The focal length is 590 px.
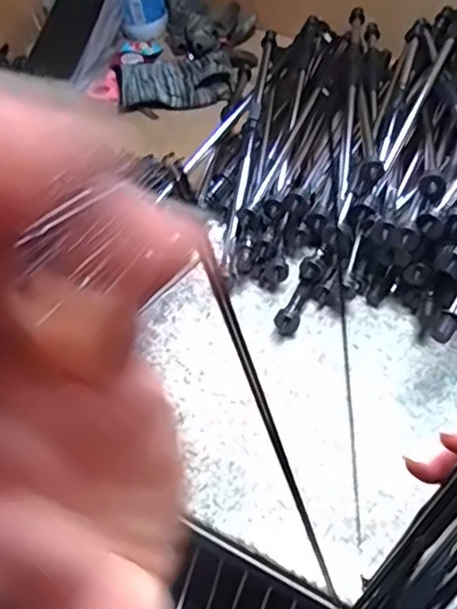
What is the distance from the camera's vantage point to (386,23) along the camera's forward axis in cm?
69.3

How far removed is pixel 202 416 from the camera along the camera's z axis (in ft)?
1.405

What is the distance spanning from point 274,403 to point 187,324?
0.339 feet

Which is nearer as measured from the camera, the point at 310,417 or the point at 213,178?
the point at 310,417

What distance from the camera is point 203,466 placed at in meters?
0.404

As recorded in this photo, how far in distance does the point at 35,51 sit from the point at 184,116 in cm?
23.1

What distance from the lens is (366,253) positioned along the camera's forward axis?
1.564ft

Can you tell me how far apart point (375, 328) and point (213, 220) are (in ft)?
0.602

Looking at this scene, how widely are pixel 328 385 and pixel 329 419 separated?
28 mm

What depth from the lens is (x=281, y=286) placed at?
1.637 feet

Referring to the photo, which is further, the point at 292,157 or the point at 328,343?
the point at 292,157

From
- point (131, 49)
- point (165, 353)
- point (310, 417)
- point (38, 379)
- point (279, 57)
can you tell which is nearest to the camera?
point (38, 379)

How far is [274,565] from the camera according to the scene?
14.04 inches

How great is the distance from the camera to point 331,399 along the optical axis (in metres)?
0.429

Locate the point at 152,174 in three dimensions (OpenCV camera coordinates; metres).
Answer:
(-0.071, -0.120, 0.566)

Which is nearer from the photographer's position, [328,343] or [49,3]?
[328,343]

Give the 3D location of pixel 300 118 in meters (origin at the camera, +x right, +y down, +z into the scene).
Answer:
(0.071, -0.180, 0.595)

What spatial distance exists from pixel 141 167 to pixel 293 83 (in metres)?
0.194

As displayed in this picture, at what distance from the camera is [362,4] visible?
695 millimetres

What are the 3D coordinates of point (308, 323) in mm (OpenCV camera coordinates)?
(64, 16, 475)

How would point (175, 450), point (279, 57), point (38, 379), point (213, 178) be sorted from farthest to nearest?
point (279, 57)
point (213, 178)
point (175, 450)
point (38, 379)

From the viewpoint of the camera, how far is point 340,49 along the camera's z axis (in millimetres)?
668

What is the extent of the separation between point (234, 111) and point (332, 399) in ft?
1.071
